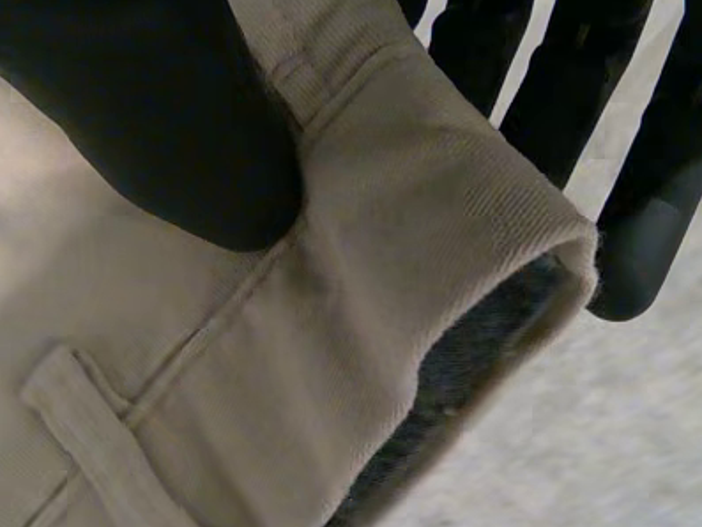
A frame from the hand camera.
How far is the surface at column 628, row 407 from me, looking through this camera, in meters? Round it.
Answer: 0.58 m.
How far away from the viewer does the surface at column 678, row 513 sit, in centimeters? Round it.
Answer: 56 cm.
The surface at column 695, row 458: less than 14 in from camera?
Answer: No.
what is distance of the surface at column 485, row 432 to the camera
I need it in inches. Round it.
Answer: 25 in.
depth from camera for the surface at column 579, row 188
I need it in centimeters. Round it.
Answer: 63 cm.
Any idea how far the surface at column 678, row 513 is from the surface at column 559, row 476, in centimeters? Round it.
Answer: 10 cm.
